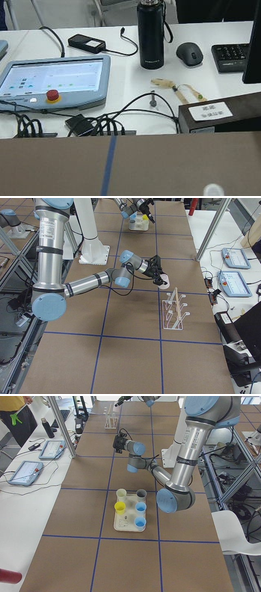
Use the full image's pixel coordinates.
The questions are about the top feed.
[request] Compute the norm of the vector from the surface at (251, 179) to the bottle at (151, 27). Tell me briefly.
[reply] It's about 525 millimeters.
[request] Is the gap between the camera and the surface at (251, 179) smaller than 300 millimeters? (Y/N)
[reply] N
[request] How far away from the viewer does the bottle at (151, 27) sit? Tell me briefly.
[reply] Roughly 919 millimeters.
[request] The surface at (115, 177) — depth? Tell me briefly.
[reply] Somewhere near 544 millimeters.
